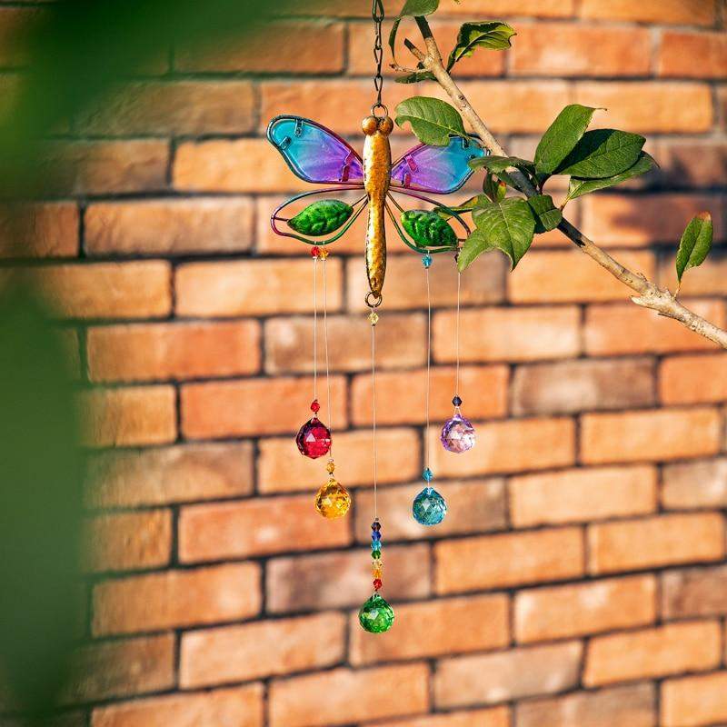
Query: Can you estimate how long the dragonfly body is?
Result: Around 9.9cm.
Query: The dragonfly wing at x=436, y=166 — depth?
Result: Around 73.2cm.
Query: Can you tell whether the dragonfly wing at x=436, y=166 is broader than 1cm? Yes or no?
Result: Yes.
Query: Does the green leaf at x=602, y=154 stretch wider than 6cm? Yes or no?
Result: No.
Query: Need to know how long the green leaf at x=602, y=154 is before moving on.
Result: Around 4.9cm.
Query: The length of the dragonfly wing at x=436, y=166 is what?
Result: Around 5.6cm.
